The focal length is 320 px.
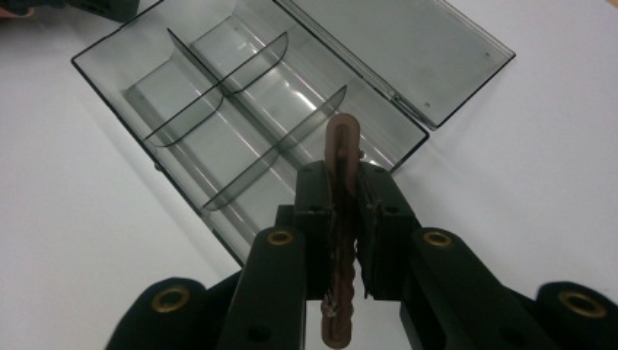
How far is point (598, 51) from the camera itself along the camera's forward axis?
247 mm

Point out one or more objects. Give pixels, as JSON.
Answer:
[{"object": "smoke-grey transparent plastic organiser box", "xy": [241, 124]}]

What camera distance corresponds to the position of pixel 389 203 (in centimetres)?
7.9

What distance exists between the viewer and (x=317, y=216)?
75 mm

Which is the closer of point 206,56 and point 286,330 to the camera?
point 286,330

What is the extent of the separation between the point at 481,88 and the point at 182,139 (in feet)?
0.73

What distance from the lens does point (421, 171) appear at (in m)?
0.22

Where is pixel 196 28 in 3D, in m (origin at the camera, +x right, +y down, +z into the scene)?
(-0.090, -0.117, 0.252)

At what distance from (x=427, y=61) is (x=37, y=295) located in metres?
0.31

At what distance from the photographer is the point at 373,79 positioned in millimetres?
187

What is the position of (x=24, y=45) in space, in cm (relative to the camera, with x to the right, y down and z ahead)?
(-22.3, -10.1, 24.8)

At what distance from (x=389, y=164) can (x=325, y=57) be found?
83 mm

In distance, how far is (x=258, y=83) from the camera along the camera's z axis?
0.771 ft

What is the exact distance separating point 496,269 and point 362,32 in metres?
0.20

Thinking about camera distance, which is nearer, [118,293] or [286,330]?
[286,330]

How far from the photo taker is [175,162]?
0.22 m

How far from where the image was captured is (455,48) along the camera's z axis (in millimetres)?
247
